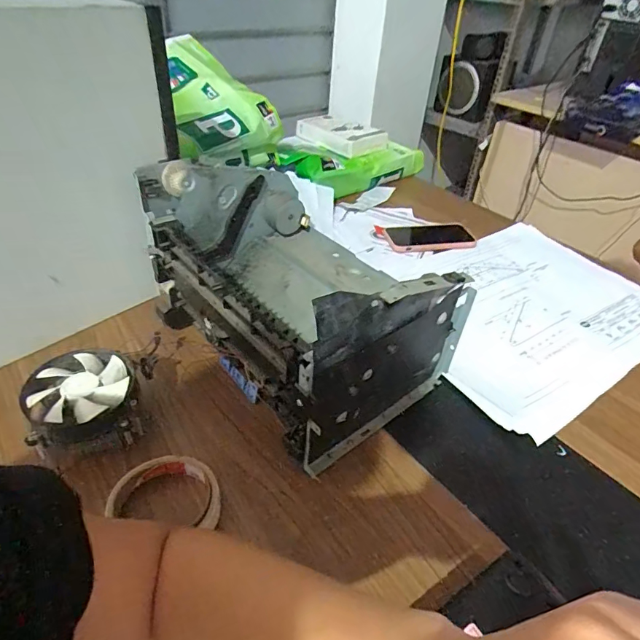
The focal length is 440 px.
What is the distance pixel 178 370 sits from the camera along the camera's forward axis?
510 millimetres

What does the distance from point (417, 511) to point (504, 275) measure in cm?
44.5

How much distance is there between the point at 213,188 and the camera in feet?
1.68

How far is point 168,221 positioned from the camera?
0.49 metres

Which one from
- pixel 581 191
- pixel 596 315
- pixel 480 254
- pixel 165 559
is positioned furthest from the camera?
pixel 581 191

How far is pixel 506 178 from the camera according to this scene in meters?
1.76

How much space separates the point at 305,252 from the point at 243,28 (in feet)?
4.69

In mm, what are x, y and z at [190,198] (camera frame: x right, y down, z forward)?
(-149, -140, 505)

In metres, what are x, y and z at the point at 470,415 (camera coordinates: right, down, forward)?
(0.165, 0.105, 0.480)

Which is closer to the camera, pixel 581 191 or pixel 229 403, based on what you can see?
pixel 229 403

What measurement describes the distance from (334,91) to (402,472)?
1.75m

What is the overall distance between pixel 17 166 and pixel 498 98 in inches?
69.62

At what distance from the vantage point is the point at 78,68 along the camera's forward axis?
458mm

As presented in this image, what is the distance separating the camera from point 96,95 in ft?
1.57

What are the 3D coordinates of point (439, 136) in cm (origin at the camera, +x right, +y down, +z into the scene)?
(55.4, -85.3, 203.7)

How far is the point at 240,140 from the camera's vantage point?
73.6 centimetres

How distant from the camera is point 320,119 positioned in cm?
98.8

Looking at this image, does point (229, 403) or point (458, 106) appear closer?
point (229, 403)

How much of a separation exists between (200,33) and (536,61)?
178.2 cm

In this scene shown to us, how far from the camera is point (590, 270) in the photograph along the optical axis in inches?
28.83

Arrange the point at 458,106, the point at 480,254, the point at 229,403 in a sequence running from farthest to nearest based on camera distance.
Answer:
the point at 458,106 → the point at 480,254 → the point at 229,403

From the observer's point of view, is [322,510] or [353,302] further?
[322,510]

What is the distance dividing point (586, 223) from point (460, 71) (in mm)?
805
